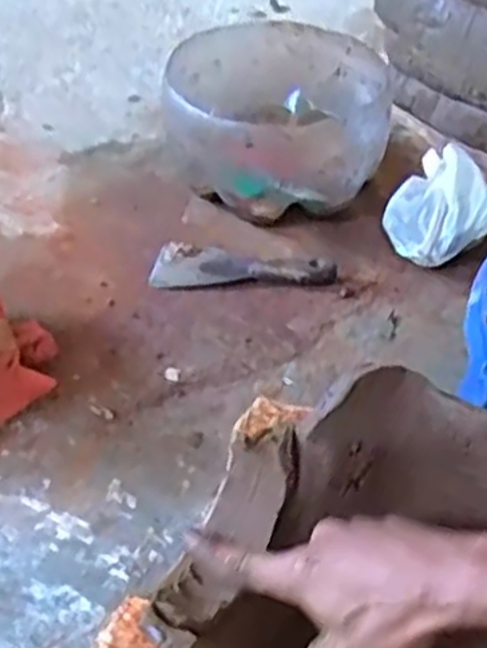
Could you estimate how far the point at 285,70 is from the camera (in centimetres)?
103.2

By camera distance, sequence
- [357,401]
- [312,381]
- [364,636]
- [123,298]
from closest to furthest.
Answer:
[364,636] → [357,401] → [312,381] → [123,298]

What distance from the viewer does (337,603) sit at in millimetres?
417

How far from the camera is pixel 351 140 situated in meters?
0.902

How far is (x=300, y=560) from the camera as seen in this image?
1.437ft

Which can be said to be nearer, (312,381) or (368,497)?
(368,497)

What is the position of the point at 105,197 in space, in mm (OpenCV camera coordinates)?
(-152, -138, 963)

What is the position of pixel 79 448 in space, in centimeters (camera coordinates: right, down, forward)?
(-13.7, 10.6, 69.6)

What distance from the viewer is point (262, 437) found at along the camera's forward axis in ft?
1.617

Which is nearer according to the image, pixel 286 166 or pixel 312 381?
pixel 312 381

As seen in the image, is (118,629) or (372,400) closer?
(118,629)

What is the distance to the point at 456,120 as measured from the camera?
1.015 meters

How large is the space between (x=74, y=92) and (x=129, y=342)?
1.574 feet

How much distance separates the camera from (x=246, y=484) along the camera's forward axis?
1.633 feet

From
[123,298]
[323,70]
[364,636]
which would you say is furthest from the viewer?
[323,70]

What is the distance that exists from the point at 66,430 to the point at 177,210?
322mm

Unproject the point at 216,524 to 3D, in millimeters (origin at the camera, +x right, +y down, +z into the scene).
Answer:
(-17, 125, 502)

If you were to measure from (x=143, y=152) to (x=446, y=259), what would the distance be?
15.50 inches

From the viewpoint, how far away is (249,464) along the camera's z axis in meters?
0.500

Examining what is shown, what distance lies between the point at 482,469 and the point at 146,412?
0.334 meters

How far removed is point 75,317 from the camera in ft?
2.671

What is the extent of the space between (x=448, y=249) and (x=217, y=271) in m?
0.241

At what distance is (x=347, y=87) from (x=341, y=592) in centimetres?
72.3
